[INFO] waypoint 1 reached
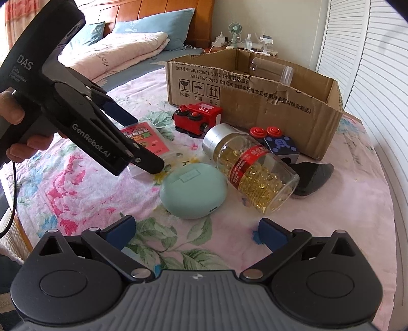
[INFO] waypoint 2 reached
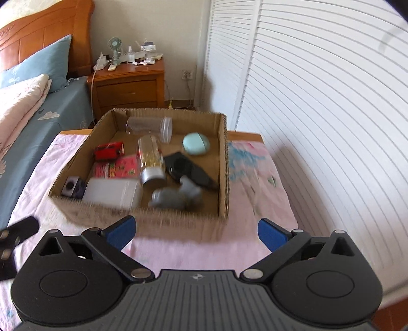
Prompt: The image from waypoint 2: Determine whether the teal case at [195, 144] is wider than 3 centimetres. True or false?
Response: true

